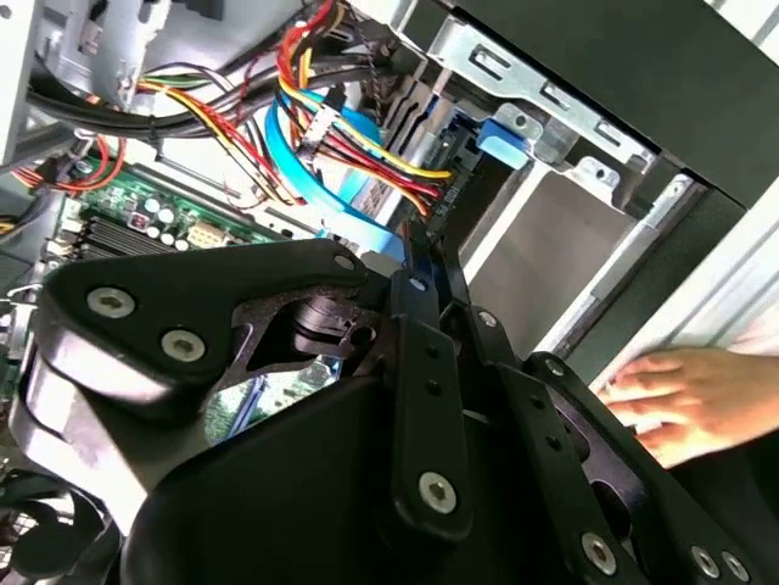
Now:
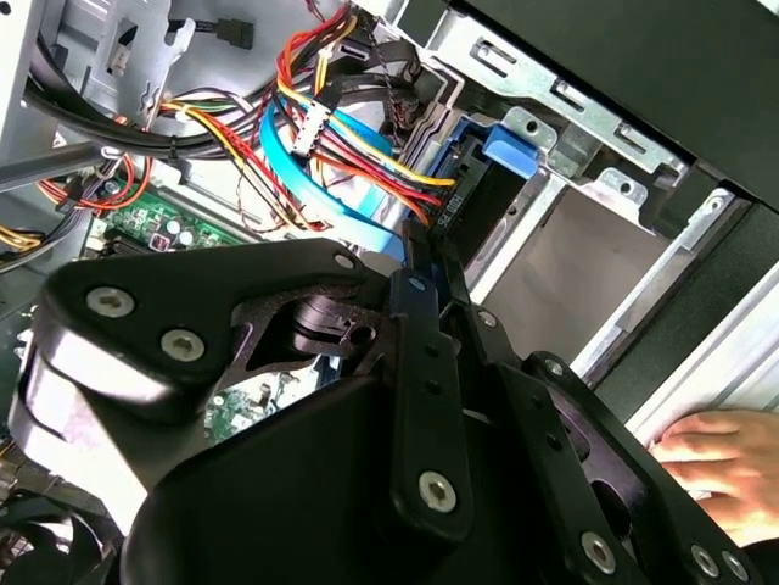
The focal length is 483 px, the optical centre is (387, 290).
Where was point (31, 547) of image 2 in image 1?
[33, 523]
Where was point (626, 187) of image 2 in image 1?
[601, 173]
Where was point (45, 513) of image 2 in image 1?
[43, 490]
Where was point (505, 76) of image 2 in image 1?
[500, 79]
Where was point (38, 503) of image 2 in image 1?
[35, 482]
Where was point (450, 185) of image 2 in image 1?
[447, 177]
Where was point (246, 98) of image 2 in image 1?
[219, 71]
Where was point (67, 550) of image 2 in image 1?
[70, 521]
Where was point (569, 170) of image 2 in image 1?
[549, 155]
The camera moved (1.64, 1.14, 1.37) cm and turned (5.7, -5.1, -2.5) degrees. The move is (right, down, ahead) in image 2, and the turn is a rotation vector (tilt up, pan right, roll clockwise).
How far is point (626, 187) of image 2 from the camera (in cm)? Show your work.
Same point in image 1: (601, 173)
Lens distortion: small
Corrected for the turn = (601, 173) rotated by (-5.7, 5.1, 2.5) degrees = (654, 229)
Disparity in y = 229 - 187 = 42 px
Pixels from centre = 229 - 290 = -61 px
Depth = (focal length * move down - pixels from centre * move ahead) / disparity = (483 * 1.14 - (-61) * 1.37) / 42 = (550.62 - (-83.57)) / 42 = 634.19 / 42 = 15.1 cm
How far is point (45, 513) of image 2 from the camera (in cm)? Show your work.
Same point in image 1: (43, 490)
Lens distortion: small
Corrected for the turn = (43, 490) rotated by (-5.7, 5.1, 2.5) degrees = (82, 521)
Disparity in x = 82 - 45 = 37 px
Pixels from centre = 82 - 387 = -305 px
Depth = (focal length * move right - pixels from centre * move ahead) / disparity = (483 * 1.64 - (-305) * 1.37) / 37 = (792.12 - (-417.85)) / 37 = 1209.97 / 37 = 32.7 cm
